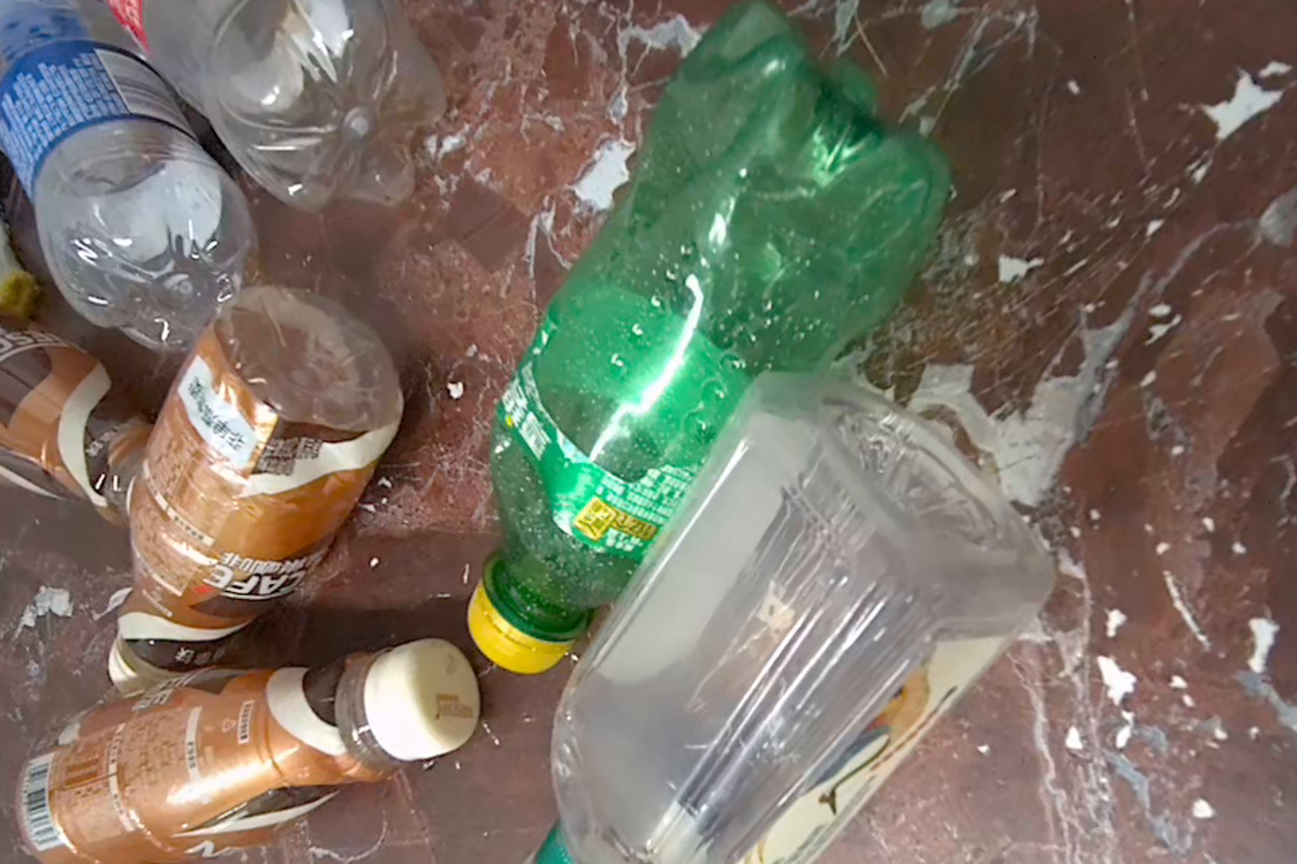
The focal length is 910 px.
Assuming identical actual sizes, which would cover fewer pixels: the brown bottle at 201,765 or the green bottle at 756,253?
the brown bottle
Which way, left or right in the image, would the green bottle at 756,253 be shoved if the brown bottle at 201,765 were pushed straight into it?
right
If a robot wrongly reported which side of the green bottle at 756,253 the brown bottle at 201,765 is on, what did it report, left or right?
right
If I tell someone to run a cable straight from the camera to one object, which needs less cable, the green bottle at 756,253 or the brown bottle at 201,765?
the green bottle
